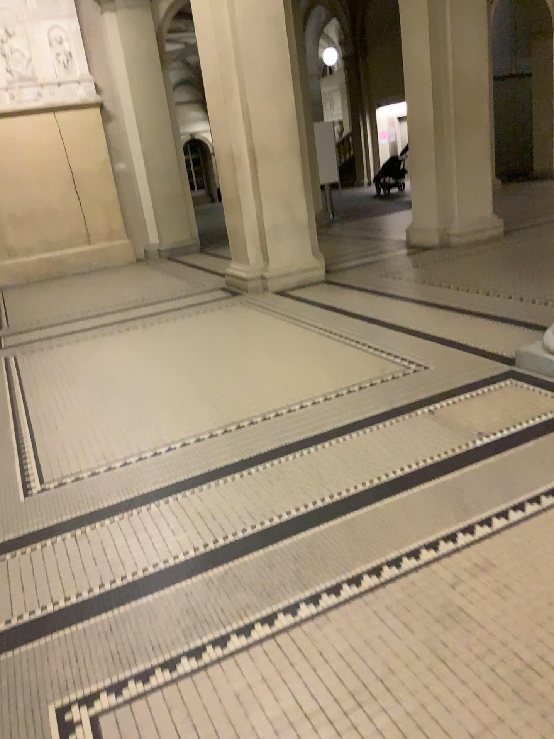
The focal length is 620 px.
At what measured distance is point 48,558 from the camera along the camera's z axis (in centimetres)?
244

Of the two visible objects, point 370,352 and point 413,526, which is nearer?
point 413,526

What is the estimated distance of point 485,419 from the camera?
10.0ft

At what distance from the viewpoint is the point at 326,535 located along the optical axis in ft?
7.61

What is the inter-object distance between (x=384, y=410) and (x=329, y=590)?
4.81 ft

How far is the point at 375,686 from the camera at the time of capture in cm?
165

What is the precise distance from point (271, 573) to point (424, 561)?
526 millimetres

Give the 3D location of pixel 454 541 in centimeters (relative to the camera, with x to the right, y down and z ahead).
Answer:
(62, 61, 218)

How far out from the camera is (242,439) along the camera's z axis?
10.6 feet

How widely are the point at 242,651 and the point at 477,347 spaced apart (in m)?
2.89

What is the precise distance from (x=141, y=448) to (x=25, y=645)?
56.4 inches

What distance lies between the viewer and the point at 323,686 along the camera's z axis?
5.49ft

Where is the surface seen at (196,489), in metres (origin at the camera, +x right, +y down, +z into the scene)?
(-0.37, 0.54, 2.80)

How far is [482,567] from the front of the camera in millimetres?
2036

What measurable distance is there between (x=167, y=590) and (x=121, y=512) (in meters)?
0.65

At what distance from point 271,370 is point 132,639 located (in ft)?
8.11

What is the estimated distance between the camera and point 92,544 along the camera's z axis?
2486mm

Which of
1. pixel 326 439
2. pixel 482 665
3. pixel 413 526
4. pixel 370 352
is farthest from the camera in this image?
pixel 370 352

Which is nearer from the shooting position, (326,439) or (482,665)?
(482,665)

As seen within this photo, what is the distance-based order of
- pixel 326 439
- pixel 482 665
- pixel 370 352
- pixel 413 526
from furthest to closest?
pixel 370 352 > pixel 326 439 > pixel 413 526 > pixel 482 665

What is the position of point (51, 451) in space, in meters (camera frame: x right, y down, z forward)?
(-1.26, 0.46, 3.44)

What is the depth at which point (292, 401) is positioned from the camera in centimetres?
364
